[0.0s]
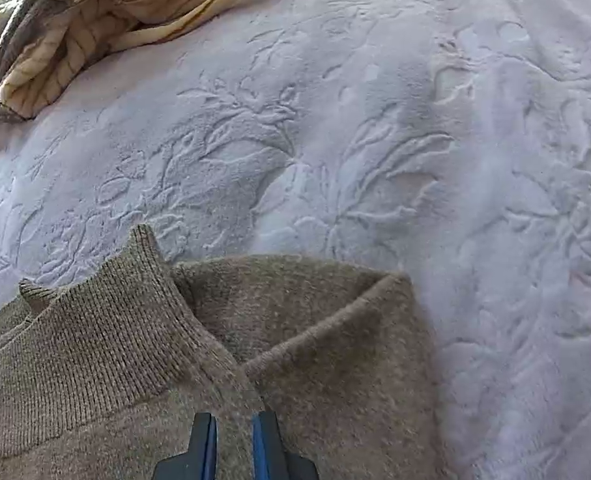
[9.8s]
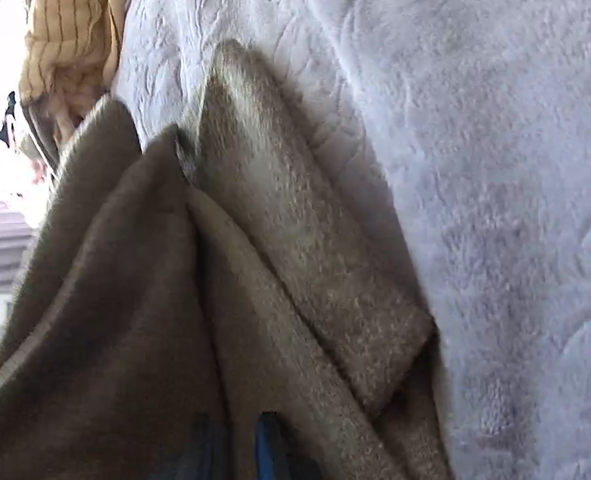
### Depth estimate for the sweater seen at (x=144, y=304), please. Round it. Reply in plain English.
5 inches from the camera.

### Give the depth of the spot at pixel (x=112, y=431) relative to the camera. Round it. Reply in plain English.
Its depth is about 4 inches.

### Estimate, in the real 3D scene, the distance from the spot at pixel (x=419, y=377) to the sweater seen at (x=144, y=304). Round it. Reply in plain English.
My estimate is 3 inches.

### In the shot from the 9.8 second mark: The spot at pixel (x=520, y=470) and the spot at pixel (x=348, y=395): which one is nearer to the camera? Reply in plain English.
the spot at pixel (x=520, y=470)

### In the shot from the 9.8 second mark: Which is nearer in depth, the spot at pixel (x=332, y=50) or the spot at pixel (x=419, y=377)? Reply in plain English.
Pretty sure it's the spot at pixel (x=419, y=377).

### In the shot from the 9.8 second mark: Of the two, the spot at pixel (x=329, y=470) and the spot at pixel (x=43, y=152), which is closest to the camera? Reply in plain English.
The spot at pixel (x=329, y=470) is nearer the lens.

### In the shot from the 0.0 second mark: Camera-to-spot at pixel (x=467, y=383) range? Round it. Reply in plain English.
That's 5 inches.

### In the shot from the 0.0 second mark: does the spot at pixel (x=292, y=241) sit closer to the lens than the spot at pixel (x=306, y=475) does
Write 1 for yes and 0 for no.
0

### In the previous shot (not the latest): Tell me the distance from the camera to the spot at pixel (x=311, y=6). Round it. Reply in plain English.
Estimated at 11 inches.

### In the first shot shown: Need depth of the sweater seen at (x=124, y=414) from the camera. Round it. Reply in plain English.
6 inches from the camera.

